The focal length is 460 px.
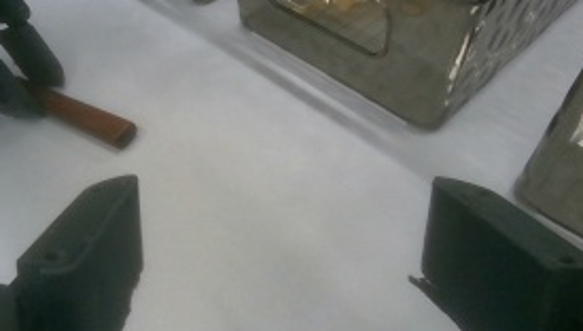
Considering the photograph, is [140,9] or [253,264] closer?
[253,264]

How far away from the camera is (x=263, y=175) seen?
231 mm

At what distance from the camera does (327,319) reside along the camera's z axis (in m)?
0.186

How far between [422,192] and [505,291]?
14.6 centimetres

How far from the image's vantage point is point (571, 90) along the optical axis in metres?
0.174

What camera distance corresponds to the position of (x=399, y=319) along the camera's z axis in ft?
0.610

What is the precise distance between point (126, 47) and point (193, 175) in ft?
0.400

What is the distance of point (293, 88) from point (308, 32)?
0.103 ft

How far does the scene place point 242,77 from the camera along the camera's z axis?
0.905 ft

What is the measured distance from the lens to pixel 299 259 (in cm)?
20.2

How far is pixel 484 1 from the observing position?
190 millimetres

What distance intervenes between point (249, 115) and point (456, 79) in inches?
4.17

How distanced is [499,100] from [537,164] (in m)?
0.068

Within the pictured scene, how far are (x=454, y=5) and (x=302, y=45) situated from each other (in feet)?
0.330

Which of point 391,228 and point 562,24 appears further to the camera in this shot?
point 562,24

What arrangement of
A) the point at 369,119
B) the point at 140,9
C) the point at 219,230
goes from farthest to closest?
the point at 140,9, the point at 369,119, the point at 219,230

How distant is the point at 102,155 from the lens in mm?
240

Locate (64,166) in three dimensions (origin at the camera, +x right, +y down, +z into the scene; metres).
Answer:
(-0.121, 0.000, 0.235)

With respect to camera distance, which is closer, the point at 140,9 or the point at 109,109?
the point at 109,109

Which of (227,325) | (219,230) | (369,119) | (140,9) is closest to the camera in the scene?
(227,325)

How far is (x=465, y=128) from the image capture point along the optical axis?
0.815ft

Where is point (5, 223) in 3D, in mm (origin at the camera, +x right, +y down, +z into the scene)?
(-141, 29, 213)

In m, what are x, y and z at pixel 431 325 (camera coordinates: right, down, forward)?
(0.054, 0.062, 0.185)
